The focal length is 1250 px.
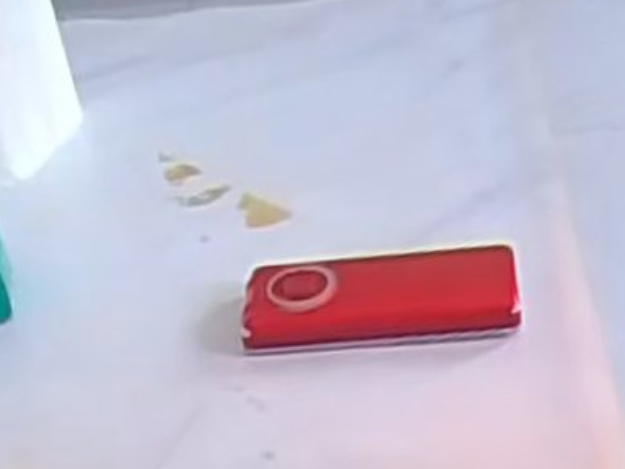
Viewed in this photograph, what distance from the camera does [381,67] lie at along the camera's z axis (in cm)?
69.4

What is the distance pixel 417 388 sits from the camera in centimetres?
50.7

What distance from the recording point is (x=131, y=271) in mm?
587

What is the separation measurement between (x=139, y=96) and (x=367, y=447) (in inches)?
11.34

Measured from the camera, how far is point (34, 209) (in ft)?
2.09

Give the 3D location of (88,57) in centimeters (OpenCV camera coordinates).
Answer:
(-12.5, -9.8, 71.4)

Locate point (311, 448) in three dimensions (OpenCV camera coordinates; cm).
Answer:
(0.0, 8.4, 48.6)

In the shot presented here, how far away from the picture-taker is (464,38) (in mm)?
692

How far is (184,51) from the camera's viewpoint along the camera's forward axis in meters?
0.71

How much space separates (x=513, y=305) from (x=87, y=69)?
1.026ft

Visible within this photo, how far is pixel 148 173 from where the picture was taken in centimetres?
65.1

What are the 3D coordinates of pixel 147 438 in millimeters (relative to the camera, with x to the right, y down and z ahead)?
(-66, 82, 498)

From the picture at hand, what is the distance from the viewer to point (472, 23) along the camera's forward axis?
2.300 feet

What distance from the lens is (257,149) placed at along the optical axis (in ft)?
2.24

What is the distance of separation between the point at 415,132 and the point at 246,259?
0.458ft

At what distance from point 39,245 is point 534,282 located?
9.81 inches
